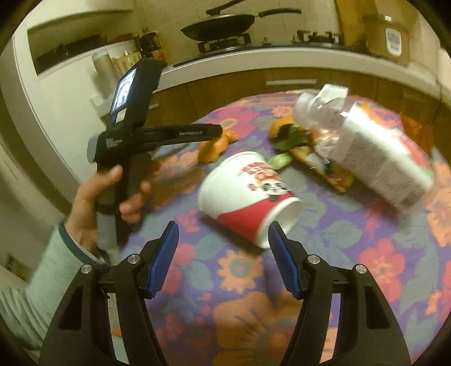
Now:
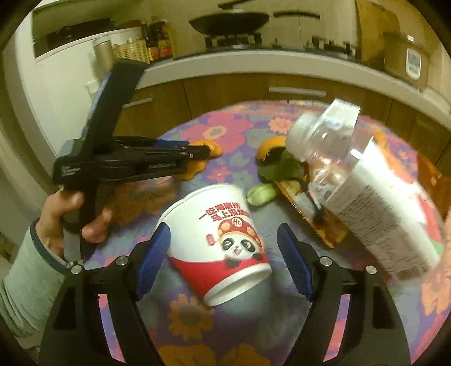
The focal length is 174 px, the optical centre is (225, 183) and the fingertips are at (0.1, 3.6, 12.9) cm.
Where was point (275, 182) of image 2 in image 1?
[289, 150]
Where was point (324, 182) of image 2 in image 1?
[328, 144]
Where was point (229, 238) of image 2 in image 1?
[266, 183]
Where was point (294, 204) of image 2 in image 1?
[306, 163]
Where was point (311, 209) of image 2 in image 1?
[321, 163]
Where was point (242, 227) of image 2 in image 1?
[273, 176]
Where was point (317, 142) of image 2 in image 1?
[316, 112]
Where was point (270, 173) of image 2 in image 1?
[283, 145]
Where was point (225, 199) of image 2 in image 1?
[254, 160]
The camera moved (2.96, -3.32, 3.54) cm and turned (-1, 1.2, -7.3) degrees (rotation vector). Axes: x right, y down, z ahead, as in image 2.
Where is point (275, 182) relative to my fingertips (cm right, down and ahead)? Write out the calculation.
Match in image 1: (289, 150)
Lens distortion: small
With the camera's turn undone = (289, 150) rotated by (1, -1.2, 7.3) degrees = (289, 155)
Shift in y = 155 - 182 = -27 px
Pixels from centre = 155 - 183 = -28 px
Depth = (focal length * move down - pixels from centre * move ahead) / shift = (174 * (-3.32) - (-28) * 3.54) / (-27) = (-577.68 - (-99.12)) / (-27) = -478.56 / (-27) = 17.7 cm
Right of the camera = (x - centre x) * depth / focal length = (275 - 225) * 17.7 / 174 = 5.1 cm
Down from the camera = (y - centre y) * depth / focal length = (182 - 183) * 17.7 / 174 = -0.1 cm
From the fingertips = (right, down, depth) - fingertips = (5.1, -0.1, 17.7) - (0.1, 3.6, 12.9) = (5.0, -3.7, 4.8) cm
Is that point where the fingertips would close? no
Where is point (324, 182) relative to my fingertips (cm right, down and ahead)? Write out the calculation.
Match in image 1: (328, 144)
Lens distortion: too large to triangulate
Depth ~ 11.9 cm
Right of the camera ~ 7.7 cm
Down from the camera ~ -0.1 cm
From the fingertips = (right, down, depth) - fingertips = (7.7, -0.1, 11.9) - (0.1, 3.6, 12.9) = (7.6, -3.7, -1.0) cm
Is that point where the fingertips would close? no
